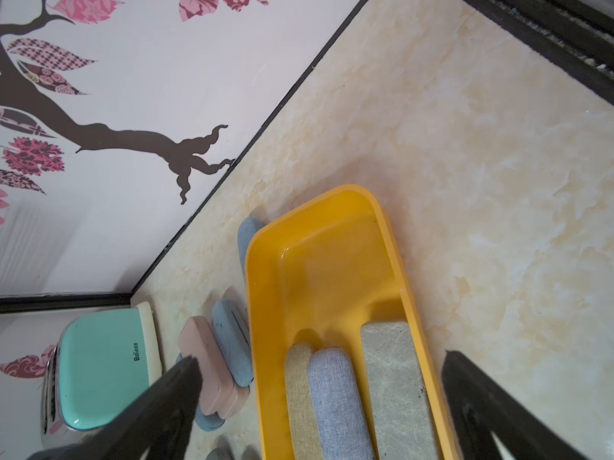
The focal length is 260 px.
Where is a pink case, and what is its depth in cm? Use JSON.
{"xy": [196, 341], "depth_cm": 50.6}
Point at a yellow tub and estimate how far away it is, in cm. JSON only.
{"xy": [327, 281], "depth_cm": 41.3}
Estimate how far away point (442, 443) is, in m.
0.23
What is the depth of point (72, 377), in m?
0.56
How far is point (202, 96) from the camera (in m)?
0.52
